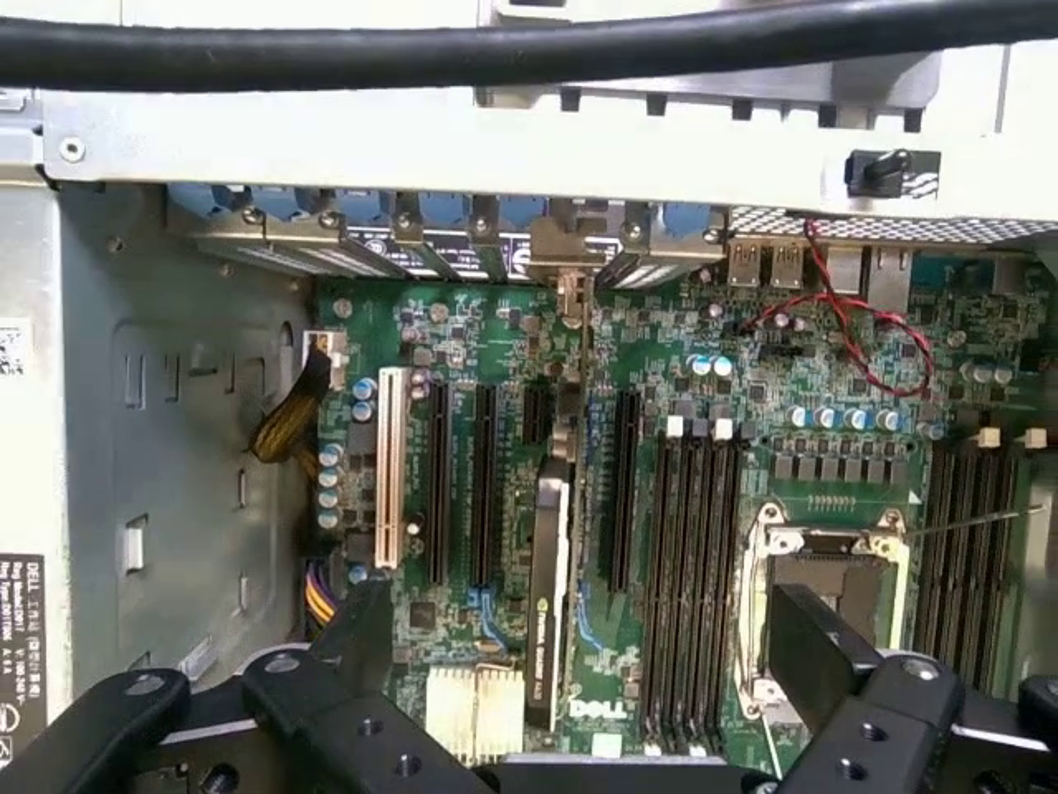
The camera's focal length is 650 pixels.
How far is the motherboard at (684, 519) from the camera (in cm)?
29.4
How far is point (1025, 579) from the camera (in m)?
0.295
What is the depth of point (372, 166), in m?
0.129
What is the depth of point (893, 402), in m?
0.288
